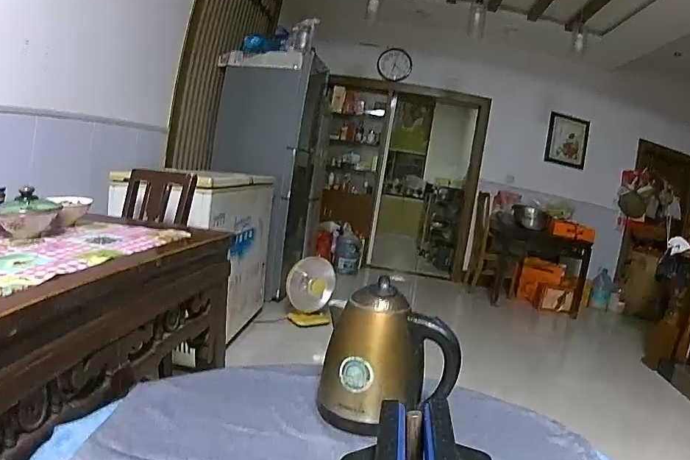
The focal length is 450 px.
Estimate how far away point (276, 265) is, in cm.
303.6
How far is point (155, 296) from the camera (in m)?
0.754
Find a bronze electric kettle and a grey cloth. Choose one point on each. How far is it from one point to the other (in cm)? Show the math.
Bronze electric kettle: at (374, 362), depth ≈ 66.5 cm
Grey cloth: at (216, 454), depth ≈ 55.3 cm
Offset across the image ≈ 24.3 cm
Depth offset = 66.5 − 55.3 = 11.2 cm
Straight-line distance = √(offset across the image² + depth offset²) = √(24.3² + 11.2²) = 26.8 cm
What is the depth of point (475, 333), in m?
3.239
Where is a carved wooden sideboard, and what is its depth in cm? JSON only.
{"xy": [40, 336], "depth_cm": 43.9}
